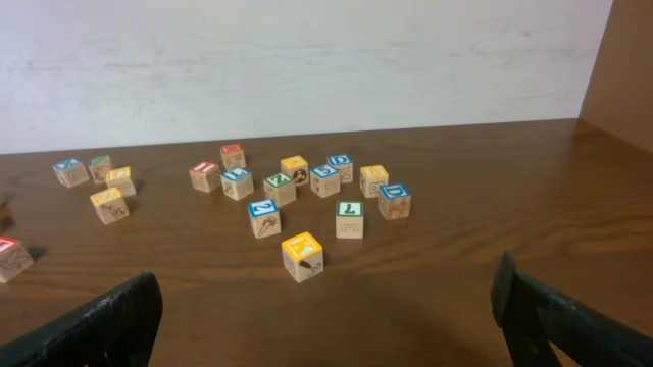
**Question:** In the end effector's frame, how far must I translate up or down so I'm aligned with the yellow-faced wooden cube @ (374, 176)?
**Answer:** down by 0.100 meters

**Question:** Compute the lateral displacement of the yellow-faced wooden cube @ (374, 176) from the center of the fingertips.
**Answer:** right by 0.064 meters

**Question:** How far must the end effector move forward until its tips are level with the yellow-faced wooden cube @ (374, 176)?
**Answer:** 0.319 meters

